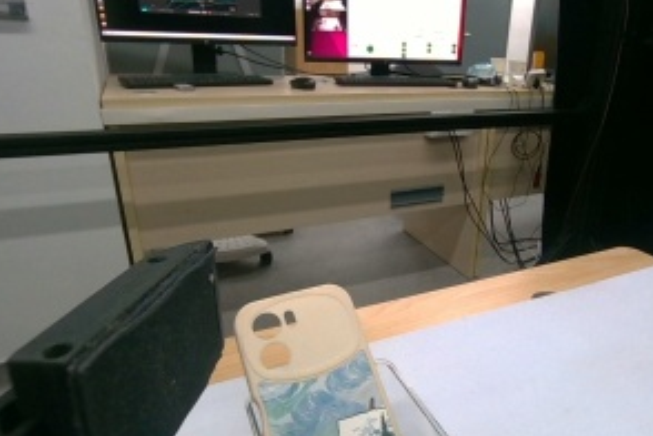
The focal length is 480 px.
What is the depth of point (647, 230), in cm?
163.7
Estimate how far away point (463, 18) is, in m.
1.854
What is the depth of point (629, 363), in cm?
46.3
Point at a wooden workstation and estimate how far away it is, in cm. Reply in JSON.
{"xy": [296, 172], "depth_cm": 149.3}
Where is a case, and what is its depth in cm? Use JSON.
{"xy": [323, 397], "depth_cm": 30.0}
